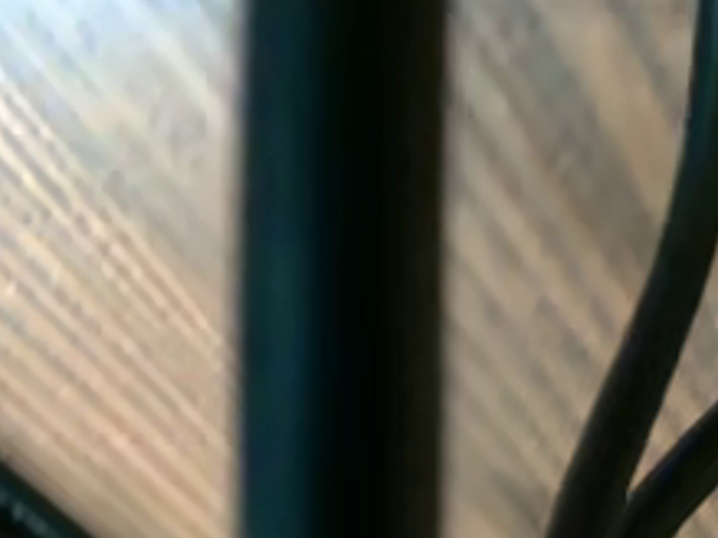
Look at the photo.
Question: how far away is point (1, 464) from the camera in this shot
In cm, please. Digits only.
Answer: 25

Question: Where along the depth axis is point (86, 191), counting from the camera (cm)? Digits only.
Answer: 17

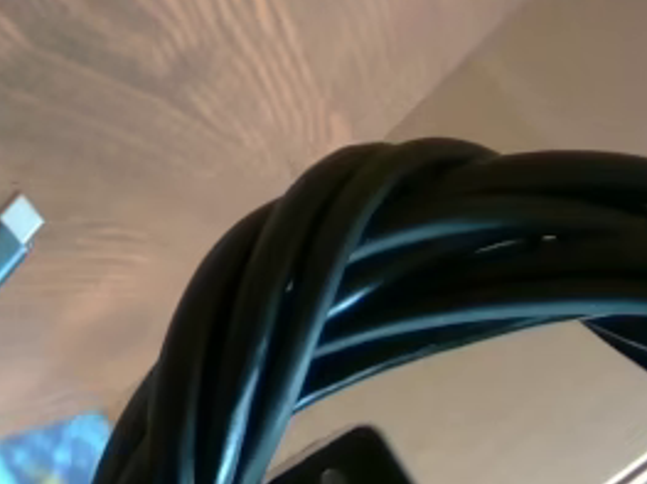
Question: how far away is the coil at (468, 266) from the camera in this shot
In cm, please. Digits only.
Answer: 9

Question: Where along the depth axis is point (99, 359), counting from the camera (cm)? Digits only.
Answer: 75

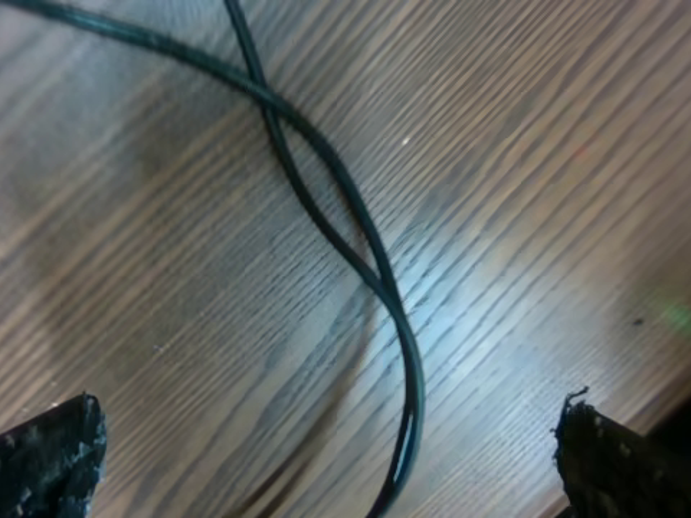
Question: how far away is point (182, 256) from the camera in this shot
In cm, please. Digits only.
Answer: 16

Question: Where along the depth axis is point (58, 203), counting from the camera (cm)? Digits only.
Answer: 14

